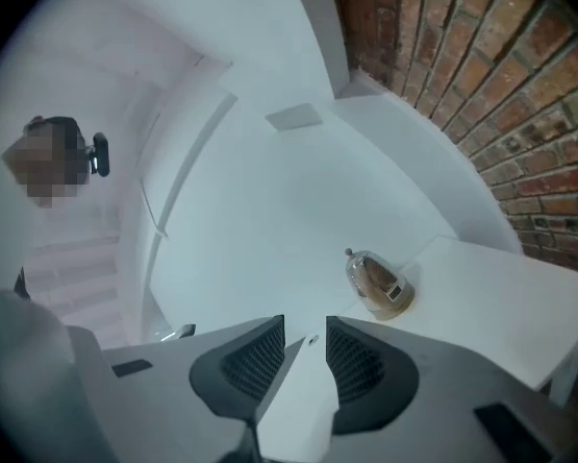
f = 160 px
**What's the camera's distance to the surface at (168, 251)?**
about 127 centimetres

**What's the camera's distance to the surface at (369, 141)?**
about 44 centimetres

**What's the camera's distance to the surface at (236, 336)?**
about 7 centimetres

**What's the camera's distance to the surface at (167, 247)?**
about 127 centimetres

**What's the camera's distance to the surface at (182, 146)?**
about 98 centimetres

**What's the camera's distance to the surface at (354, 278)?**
about 42 centimetres

